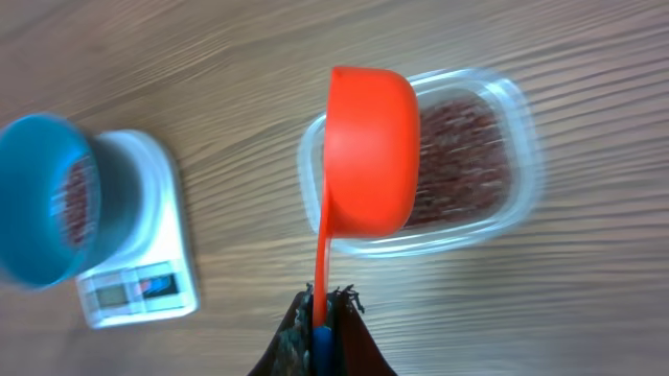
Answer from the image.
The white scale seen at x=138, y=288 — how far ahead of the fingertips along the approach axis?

Roughly 0.229 metres

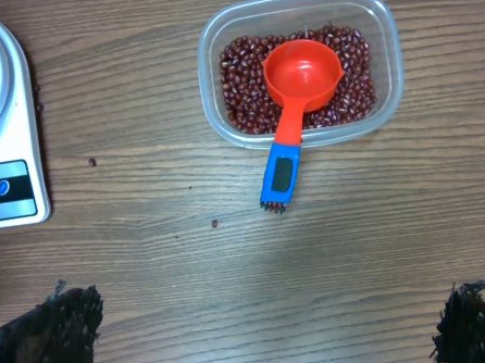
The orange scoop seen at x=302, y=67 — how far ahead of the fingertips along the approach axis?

Roughly 0.255 metres

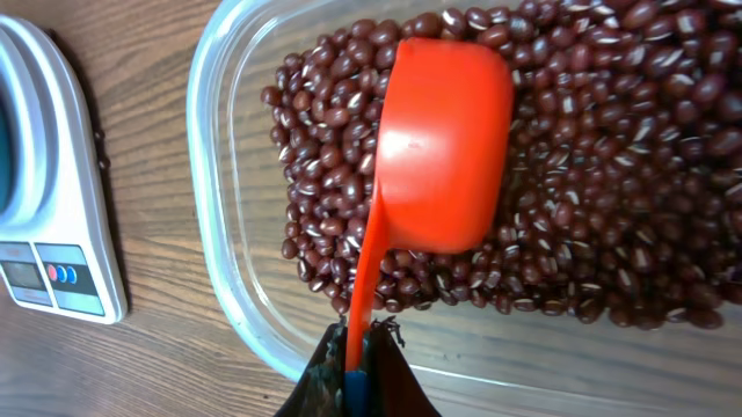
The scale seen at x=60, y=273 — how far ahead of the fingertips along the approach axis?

Roughly 0.158 metres

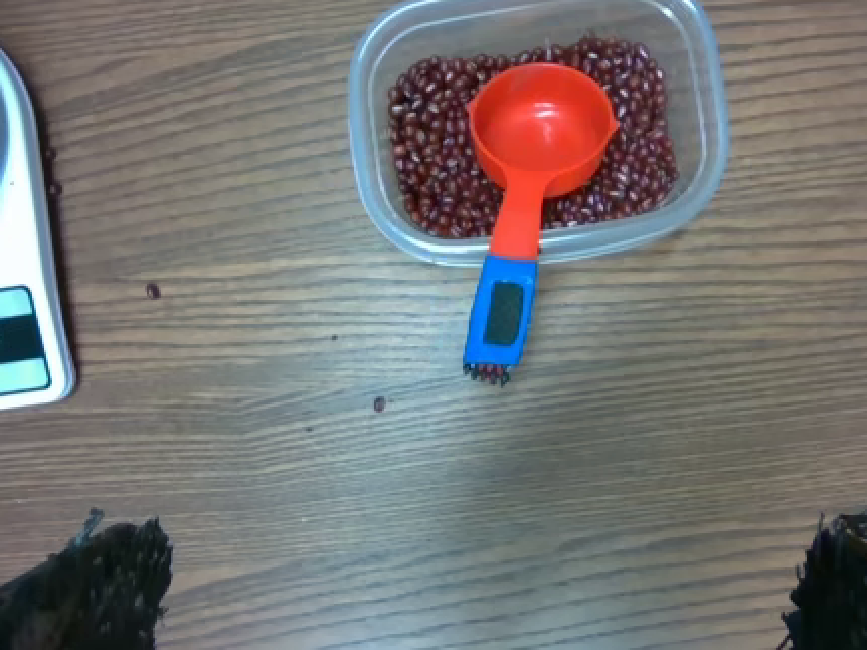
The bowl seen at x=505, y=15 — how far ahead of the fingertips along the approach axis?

Roughly 0.248 metres

